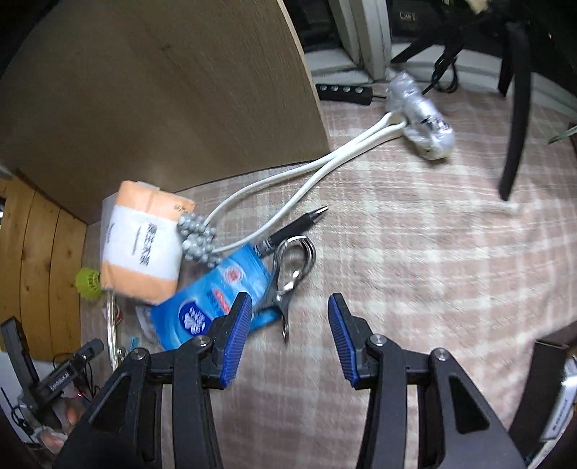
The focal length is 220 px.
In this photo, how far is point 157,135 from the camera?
0.528 feet

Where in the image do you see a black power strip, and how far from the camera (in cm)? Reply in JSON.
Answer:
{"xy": [343, 92], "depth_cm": 19.3}

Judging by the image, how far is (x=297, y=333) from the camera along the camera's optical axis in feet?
0.55

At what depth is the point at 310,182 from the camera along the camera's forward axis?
0.19 meters

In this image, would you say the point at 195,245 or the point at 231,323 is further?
the point at 195,245

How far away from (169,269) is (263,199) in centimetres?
11.3

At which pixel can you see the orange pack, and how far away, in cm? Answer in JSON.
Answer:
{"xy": [142, 245], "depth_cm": 17.8}

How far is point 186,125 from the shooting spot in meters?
0.16

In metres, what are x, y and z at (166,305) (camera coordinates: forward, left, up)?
(0.174, 0.112, -0.060)

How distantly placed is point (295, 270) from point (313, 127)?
0.391 ft

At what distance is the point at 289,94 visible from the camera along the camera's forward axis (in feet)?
0.45

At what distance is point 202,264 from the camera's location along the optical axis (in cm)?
21.7

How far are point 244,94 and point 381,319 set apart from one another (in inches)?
7.73

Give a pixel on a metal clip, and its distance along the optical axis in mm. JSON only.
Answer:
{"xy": [290, 277], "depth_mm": 181}

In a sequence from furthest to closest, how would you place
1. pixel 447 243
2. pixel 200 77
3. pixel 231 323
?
pixel 447 243, pixel 200 77, pixel 231 323

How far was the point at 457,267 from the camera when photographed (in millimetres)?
136

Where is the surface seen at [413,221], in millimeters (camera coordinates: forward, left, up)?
(157, -99, 14)

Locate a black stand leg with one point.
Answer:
(515, 108)

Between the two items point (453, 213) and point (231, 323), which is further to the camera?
point (453, 213)

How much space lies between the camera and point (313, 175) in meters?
0.19

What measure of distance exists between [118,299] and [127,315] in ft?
0.13

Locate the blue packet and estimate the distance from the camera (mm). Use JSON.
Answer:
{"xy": [213, 299], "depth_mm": 169}

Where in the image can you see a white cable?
(324, 162)
